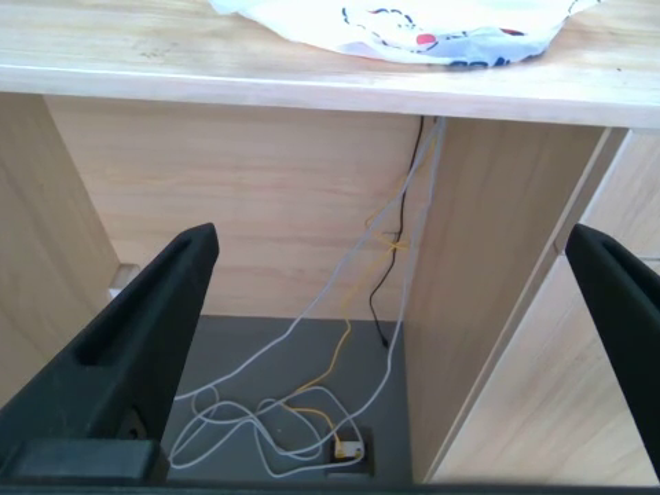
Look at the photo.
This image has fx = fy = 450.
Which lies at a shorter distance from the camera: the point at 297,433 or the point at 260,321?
the point at 297,433
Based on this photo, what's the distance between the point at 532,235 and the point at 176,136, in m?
0.714 meters
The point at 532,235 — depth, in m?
0.448 meters
